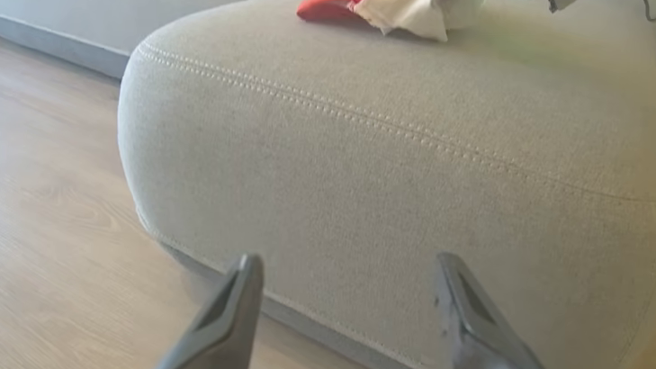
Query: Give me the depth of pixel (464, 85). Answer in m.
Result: 0.360
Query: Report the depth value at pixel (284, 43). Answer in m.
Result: 0.425
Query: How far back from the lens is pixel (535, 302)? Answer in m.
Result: 0.313
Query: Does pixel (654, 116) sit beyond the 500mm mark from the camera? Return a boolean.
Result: False
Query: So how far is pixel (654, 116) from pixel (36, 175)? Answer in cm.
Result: 94.7
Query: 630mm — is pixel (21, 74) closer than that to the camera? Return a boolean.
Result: False
